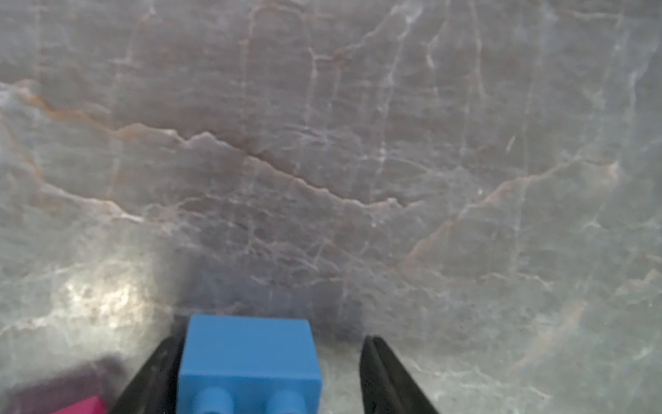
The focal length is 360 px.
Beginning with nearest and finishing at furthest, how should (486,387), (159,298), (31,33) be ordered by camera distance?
(31,33) < (159,298) < (486,387)

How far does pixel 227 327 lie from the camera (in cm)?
8.8

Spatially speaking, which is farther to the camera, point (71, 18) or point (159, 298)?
point (159, 298)

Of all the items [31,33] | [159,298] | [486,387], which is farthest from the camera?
[486,387]

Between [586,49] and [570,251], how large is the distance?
0.164 ft

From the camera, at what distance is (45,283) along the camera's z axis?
8.0 cm

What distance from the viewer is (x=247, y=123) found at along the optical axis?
0.261 ft

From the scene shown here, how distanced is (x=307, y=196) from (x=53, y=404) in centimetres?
8.4

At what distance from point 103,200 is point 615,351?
150 mm

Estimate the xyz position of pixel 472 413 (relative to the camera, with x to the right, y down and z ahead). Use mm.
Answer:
(40, 56, 124)

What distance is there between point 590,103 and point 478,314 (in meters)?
0.06

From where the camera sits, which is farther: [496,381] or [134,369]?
[496,381]

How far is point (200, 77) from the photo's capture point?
2.90 inches

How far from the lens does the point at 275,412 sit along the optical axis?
76mm

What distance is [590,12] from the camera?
9.1cm

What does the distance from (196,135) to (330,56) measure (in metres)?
0.04

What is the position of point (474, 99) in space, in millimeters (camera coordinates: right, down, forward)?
(34, -25, 91)

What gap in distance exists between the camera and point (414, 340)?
110mm

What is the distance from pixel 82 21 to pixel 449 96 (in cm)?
8.4

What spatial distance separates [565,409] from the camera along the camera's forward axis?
13.2 centimetres

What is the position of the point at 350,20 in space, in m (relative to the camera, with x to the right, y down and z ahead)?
(0.004, -0.039, 0.078)

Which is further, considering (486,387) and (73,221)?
(486,387)

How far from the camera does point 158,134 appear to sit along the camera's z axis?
7.5cm
